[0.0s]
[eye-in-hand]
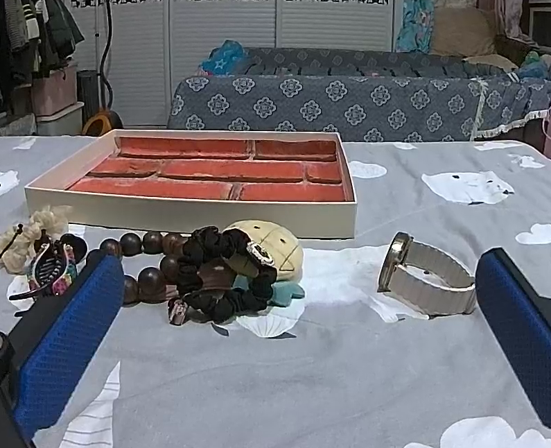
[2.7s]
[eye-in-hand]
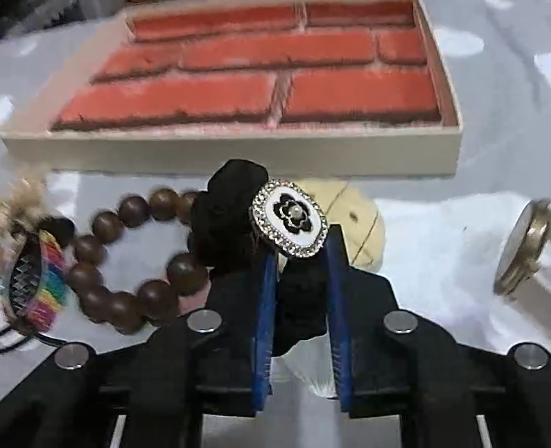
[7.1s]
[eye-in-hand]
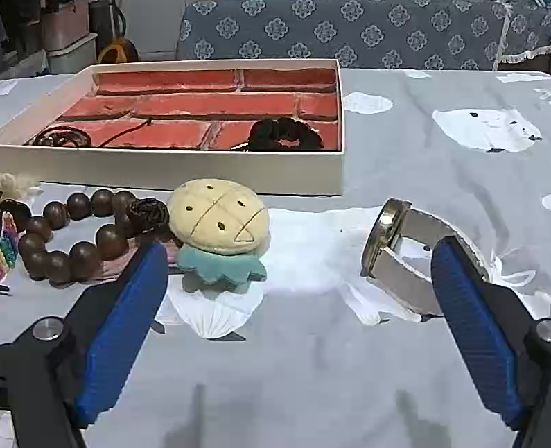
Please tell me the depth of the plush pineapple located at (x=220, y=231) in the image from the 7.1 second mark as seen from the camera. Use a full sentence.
Relative to the camera, the plush pineapple located at (x=220, y=231) in the image from the 7.1 second mark sits at a depth of 238 mm.
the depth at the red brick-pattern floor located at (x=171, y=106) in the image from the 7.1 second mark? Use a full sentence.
Along the camera's viewing axis, the red brick-pattern floor located at (x=171, y=106) in the image from the 7.1 second mark is 468 mm out.
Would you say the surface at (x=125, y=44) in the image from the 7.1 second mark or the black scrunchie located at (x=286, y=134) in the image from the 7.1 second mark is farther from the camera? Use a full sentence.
Depth comparison of the surface at (x=125, y=44) in the image from the 7.1 second mark and the black scrunchie located at (x=286, y=134) in the image from the 7.1 second mark: the farther is the surface at (x=125, y=44) in the image from the 7.1 second mark.
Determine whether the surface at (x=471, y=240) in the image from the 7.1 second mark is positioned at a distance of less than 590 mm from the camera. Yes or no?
yes
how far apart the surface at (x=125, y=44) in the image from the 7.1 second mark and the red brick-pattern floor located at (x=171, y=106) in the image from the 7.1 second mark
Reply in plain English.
Straight-line distance, the surface at (x=125, y=44) in the image from the 7.1 second mark to the red brick-pattern floor located at (x=171, y=106) in the image from the 7.1 second mark: 2984 mm.
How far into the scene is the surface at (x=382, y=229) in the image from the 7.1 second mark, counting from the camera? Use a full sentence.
Relative to the camera, the surface at (x=382, y=229) in the image from the 7.1 second mark sits at a depth of 224 mm.
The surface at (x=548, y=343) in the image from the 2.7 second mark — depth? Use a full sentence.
Along the camera's viewing axis, the surface at (x=548, y=343) in the image from the 2.7 second mark is 162 mm out.
